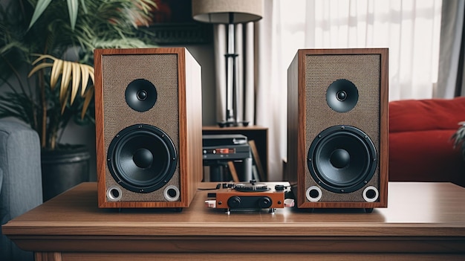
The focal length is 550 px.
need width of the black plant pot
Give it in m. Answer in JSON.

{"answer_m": 0.27}

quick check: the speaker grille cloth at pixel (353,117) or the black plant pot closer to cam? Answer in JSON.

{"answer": "speaker grille cloth"}

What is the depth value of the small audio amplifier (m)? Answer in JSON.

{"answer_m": 1.33}

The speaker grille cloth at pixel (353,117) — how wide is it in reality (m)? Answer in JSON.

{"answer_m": 0.17}

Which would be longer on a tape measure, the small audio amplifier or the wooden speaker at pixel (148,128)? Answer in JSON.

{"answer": "wooden speaker"}

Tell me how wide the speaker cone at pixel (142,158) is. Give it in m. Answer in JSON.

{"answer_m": 0.17}

